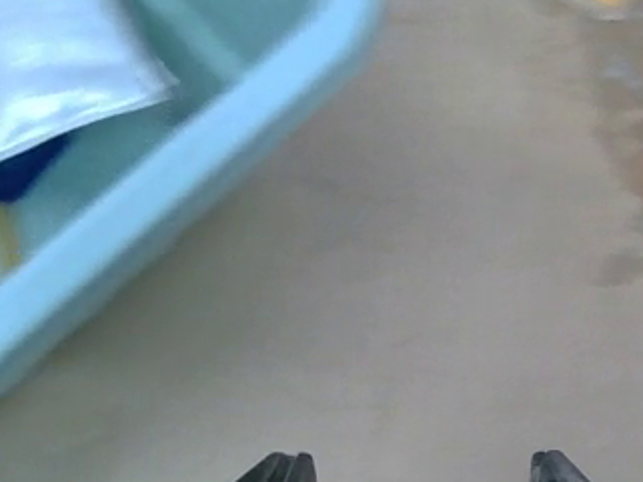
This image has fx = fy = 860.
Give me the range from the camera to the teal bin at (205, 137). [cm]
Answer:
19.5 cm, roughly.
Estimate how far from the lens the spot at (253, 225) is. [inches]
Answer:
The spot at (253, 225) sits about 13.4 in away.
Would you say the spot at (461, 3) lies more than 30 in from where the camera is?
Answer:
Nope
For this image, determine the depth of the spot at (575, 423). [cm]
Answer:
The spot at (575, 423) sits about 33.5 cm away.
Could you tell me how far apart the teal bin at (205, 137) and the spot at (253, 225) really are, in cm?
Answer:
Roughly 14.8 cm in a straight line.
